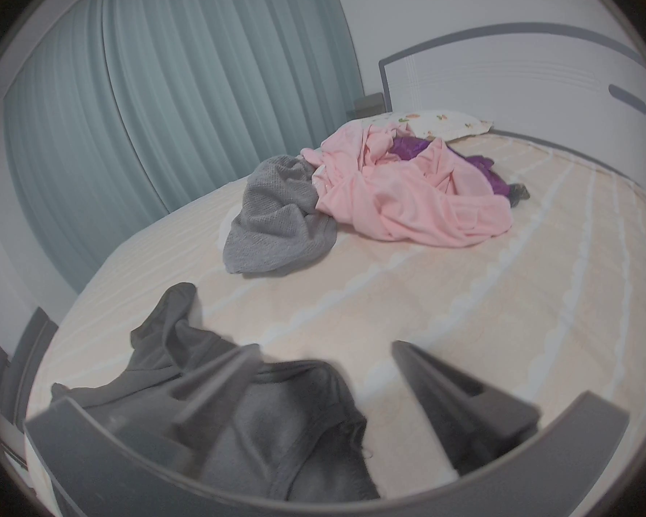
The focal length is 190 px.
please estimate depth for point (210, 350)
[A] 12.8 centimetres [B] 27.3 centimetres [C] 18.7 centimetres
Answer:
A
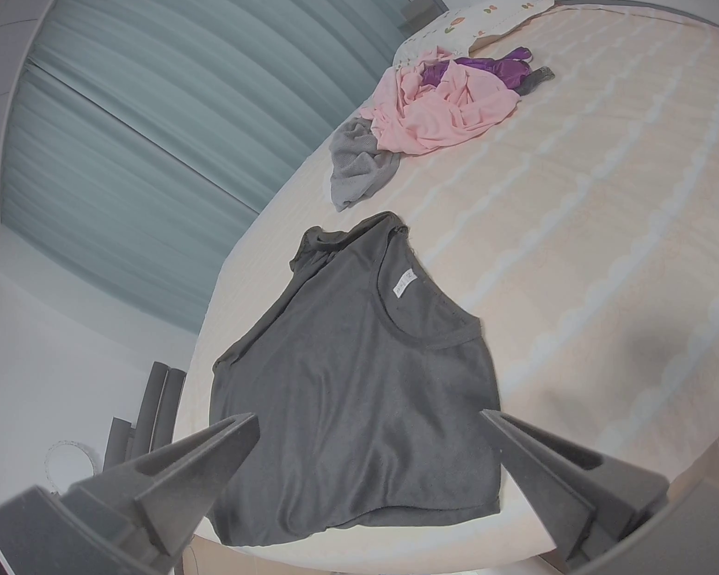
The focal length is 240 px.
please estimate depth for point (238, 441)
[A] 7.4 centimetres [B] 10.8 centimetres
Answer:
A
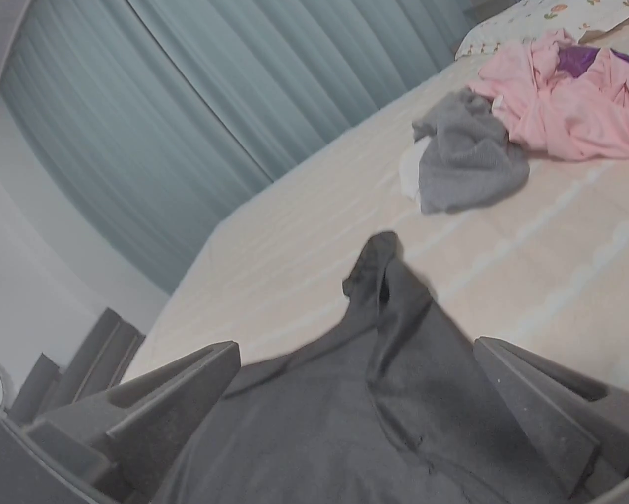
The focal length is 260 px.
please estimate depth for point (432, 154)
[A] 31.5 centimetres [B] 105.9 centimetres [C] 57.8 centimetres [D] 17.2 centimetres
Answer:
A
